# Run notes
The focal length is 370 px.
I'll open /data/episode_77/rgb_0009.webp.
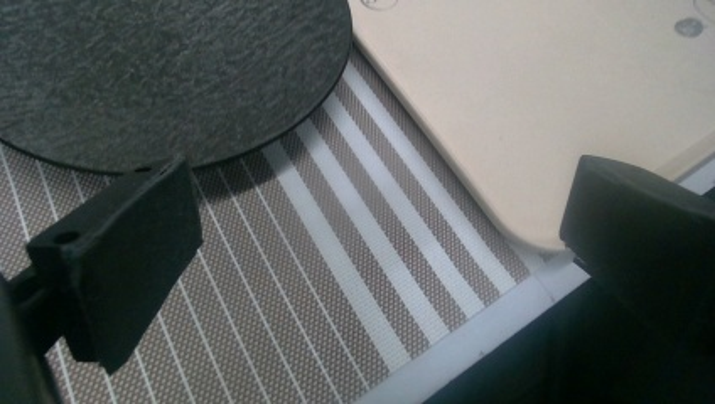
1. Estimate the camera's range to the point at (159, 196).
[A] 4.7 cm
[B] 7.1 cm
B
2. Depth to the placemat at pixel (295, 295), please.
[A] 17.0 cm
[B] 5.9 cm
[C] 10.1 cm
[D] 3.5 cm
A
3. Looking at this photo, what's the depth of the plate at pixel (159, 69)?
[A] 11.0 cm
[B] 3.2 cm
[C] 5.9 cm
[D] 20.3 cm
D
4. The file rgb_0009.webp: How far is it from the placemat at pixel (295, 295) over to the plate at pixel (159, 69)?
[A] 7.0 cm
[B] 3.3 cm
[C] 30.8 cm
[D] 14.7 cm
D
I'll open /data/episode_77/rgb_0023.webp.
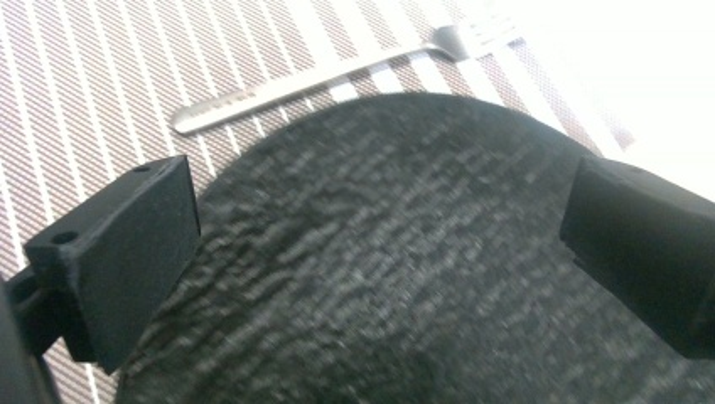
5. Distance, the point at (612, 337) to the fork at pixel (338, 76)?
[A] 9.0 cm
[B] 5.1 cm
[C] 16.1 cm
C
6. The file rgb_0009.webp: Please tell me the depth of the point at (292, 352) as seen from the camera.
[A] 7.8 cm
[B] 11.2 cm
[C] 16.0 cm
C
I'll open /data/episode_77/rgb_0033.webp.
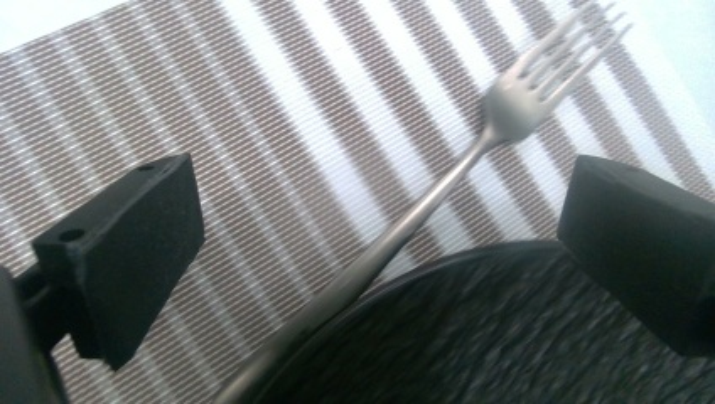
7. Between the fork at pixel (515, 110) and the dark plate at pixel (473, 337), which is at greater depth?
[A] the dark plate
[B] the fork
B
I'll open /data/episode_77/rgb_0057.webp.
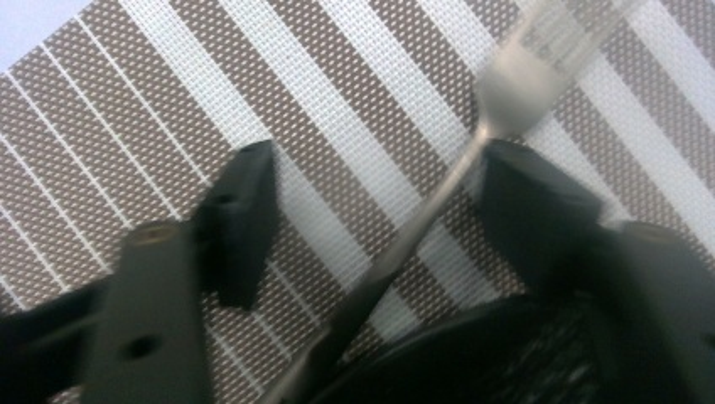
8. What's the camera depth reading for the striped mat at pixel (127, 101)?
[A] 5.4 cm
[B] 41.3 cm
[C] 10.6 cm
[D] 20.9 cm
C
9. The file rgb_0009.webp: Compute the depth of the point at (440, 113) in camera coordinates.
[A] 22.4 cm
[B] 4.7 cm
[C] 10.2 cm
A
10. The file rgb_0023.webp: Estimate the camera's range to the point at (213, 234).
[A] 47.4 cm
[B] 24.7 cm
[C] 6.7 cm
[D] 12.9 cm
D
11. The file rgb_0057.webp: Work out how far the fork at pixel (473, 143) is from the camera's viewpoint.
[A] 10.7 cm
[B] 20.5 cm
A
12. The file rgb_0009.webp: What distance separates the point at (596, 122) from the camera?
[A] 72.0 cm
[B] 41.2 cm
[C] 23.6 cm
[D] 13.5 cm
C
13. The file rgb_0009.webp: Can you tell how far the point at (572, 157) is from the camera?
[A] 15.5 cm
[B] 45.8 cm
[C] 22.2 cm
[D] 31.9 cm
C
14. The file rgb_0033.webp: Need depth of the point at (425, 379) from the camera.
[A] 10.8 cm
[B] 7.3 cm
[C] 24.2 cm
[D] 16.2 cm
A
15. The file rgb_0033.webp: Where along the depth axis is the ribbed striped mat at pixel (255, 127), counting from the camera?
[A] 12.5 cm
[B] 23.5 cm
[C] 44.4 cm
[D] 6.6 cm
A
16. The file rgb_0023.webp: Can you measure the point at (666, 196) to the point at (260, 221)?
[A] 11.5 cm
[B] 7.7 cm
A
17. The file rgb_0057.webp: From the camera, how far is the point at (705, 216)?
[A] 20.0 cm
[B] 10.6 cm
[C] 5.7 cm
B
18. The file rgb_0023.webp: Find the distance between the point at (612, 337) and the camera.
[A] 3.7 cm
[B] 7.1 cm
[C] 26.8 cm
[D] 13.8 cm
D
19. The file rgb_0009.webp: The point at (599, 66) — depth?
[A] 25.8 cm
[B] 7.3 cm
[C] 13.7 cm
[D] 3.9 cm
A
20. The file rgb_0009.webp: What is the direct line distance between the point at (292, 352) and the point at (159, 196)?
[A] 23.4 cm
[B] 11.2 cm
B
